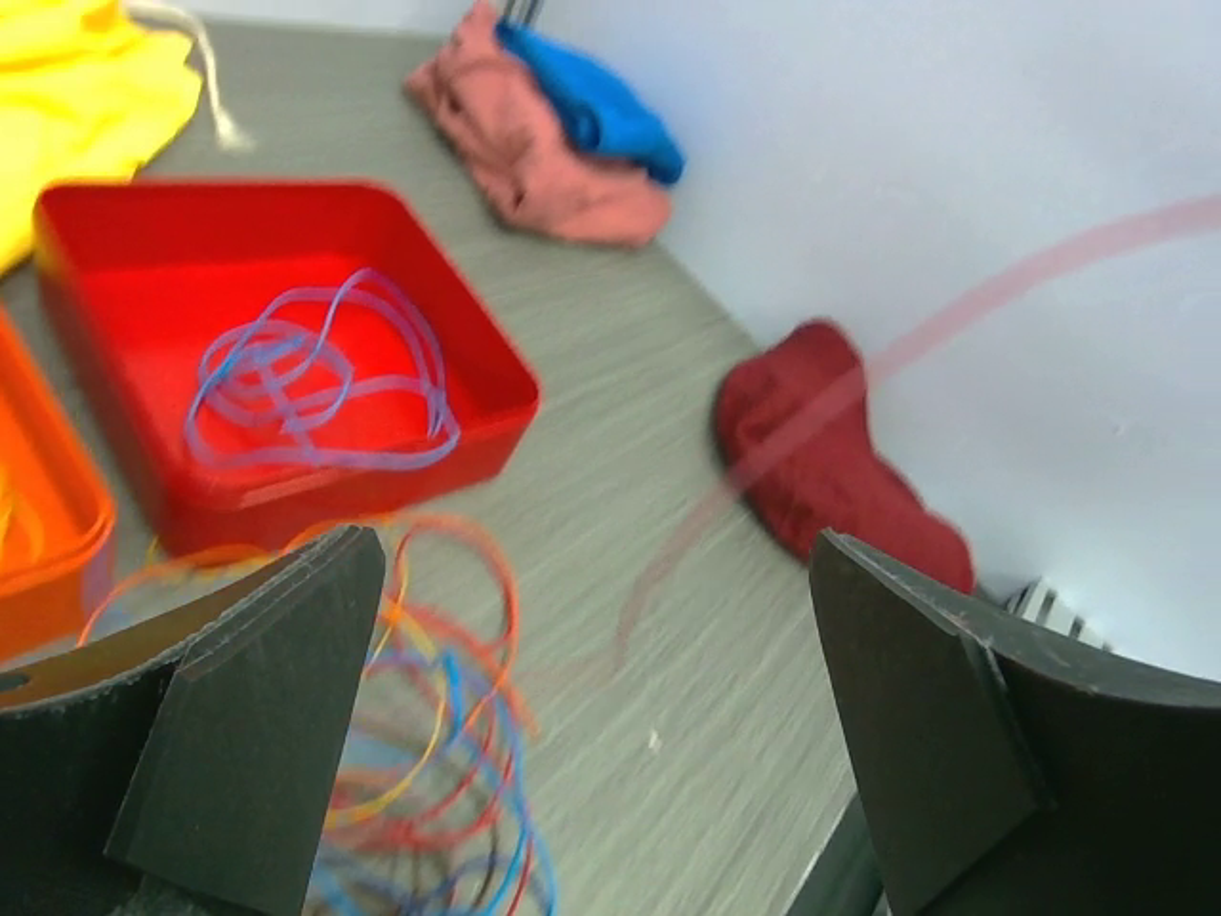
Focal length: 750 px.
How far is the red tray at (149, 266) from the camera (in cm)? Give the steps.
Actual span ≈ 19.0 cm
Opposite edges: (91, 393), (457, 271)
Apparent span = √((457 − 91)² + (393 − 271)²) = 386 px
Depth = focal length × actual span / apparent span = 750 × 19.0 / 386 = 36.9 cm
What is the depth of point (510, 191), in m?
0.564
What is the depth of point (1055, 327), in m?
0.551
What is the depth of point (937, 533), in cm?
51.5
